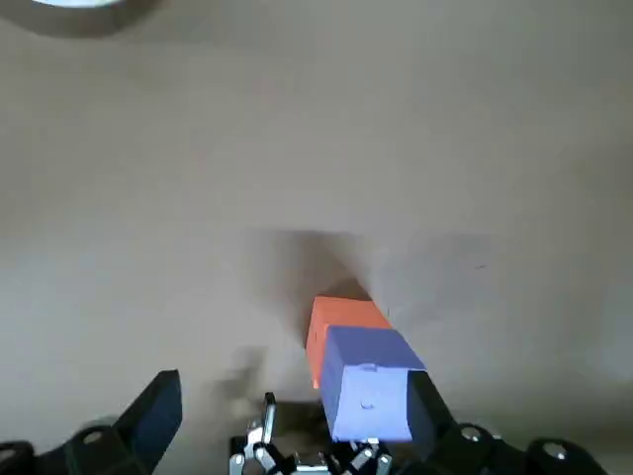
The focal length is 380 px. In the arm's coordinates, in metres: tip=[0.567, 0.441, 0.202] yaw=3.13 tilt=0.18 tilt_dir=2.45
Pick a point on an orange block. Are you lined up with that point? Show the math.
Orange block: pixel (330, 311)
Where the gripper would land: (277, 250)
Error right in the image: about 0.043 m
Error up in the image: about -0.048 m
Image right, in the arm's axes = (cos(yaw), sin(yaw)) = (cos(3.13), sin(3.13)) = (-1.000, 0.012)
Image up, in the arm's axes = (-sin(yaw), cos(yaw)) = (-0.012, -1.000)
Move = error right * image right + error up * image up = 0.043 * (-1.000, 0.012) + (-0.048) * (-0.012, -1.000) = (-0.042, 0.049) m
Goal = tip + move = (0.567, 0.441) + (-0.042, 0.049) = (0.525, 0.490) m
Length of the move = sqrt((-0.042)^2 + 0.049^2) = 0.065 m
Lined up (within 0.02 m)? 0.065 >= 0.02, so no
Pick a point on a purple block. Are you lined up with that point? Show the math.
Purple block: pixel (368, 361)
Where the gripper would land: (277, 250)
Error right in the image: about 0.053 m
Error up in the image: about -0.046 m
Image right, in the arm's axes = (cos(yaw), sin(yaw)) = (cos(3.13), sin(3.13)) = (-1.000, 0.012)
Image up, in the arm's axes = (-sin(yaw), cos(yaw)) = (-0.012, -1.000)
Move = error right * image right + error up * image up = 0.053 * (-1.000, 0.012) + (-0.046) * (-0.012, -1.000) = (-0.052, 0.047) m
Goal = tip + move = (0.567, 0.441) + (-0.052, 0.047) = (0.515, 0.488) m
Length of the move = sqrt((-0.052)^2 + 0.047^2) = 0.070 m
Lined up (within 0.02 m)? 0.070 >= 0.02, so no
